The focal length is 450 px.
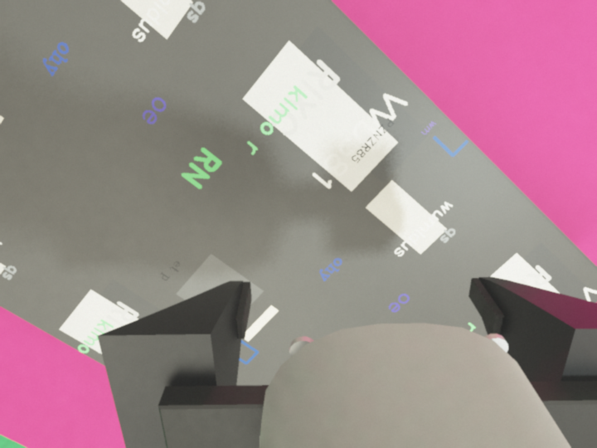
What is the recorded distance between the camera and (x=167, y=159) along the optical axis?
0.495 feet

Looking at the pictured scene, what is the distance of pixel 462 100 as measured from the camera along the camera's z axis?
17.7 cm

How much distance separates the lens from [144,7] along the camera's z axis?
13.3cm

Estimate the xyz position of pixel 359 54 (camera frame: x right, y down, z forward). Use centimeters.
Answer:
(1.9, -5.3, 14.1)

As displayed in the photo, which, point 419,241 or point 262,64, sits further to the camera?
point 419,241

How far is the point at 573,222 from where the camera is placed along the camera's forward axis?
0.657ft

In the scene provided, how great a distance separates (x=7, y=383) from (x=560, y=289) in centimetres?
25.5

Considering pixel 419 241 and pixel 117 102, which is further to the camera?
pixel 419 241

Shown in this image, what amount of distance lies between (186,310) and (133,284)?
0.254 ft

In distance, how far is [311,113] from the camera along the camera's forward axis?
14.7cm

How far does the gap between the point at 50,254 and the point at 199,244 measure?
54 millimetres

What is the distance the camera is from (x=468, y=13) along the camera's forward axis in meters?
0.165

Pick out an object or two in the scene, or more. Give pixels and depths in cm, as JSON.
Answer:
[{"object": "book", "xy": [244, 177], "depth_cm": 15.5}]

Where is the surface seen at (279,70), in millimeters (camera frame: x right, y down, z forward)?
(-6, -49, 142)

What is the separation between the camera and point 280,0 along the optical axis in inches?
5.29

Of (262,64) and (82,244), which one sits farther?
(82,244)

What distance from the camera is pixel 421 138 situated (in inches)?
6.01

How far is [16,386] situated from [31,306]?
7.8cm
